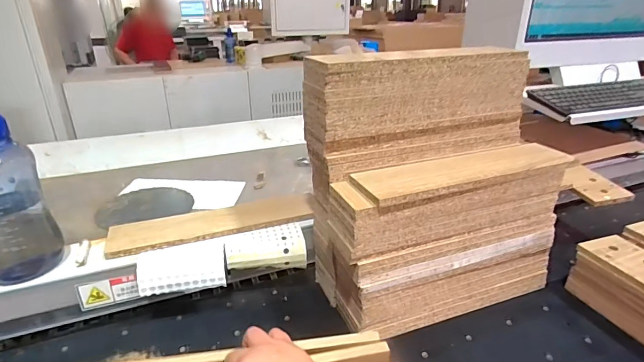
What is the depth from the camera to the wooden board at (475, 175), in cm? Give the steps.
Edges: (356, 188), (574, 161)
Physical size across the line of sight ≈ 34.8 cm
Size in the image = √((574 - 356)² + (188 - 161)²) = 220 px
Focal length ≈ 390 px
Depth = focal length · physical size / size in the image = 390 · 34.8 / 220 = 61.7 cm
